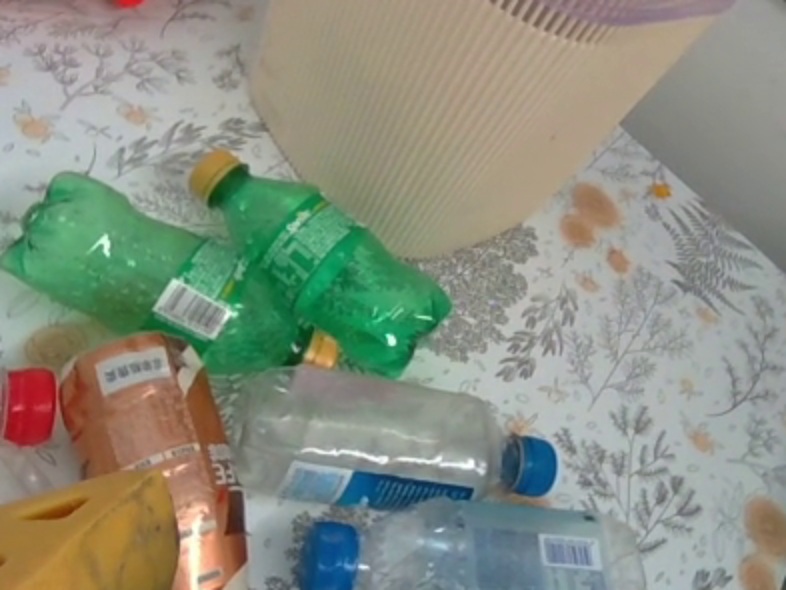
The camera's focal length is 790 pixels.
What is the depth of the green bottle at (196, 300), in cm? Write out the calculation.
Real size ≈ 15.7 cm
Endpoints: (25, 216), (328, 365)
Size in the image = sqrt((328 - 25)^2 + (365 - 216)^2) = 338 px
Depth = focal length * real size / size in the image = 790 * 15.7 / 338 = 36.7 cm
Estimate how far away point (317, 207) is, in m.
0.42
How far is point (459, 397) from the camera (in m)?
0.40
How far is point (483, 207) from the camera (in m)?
0.49
